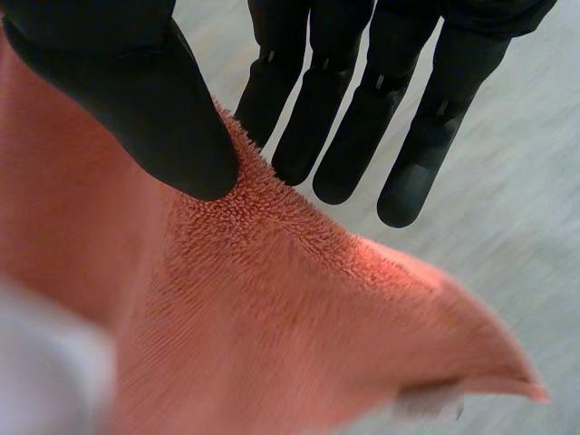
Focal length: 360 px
- In the actual world, the surface at 492,276 is how far from the surface at 224,15 in meters? Digits only.
= 0.681
- Camera-to-surface at 492,276 range in meters? Digits only.
= 0.507
- How long would a straight line from the surface at 370,202 to the surface at 202,22 be in meters? Digits only.
= 0.508
- Could you check which is nearer to the camera, the surface at 370,202 or the surface at 232,85?
= surface at 370,202
- What's the distance between the surface at 232,85 and the surface at 380,159 in meters? Digits only.
= 0.312
- Depth reading at the surface at 202,22 in meters? Digits only.
= 0.726
- Depth of the surface at 209,45 from the viewer in meters? Digits only.
= 0.708
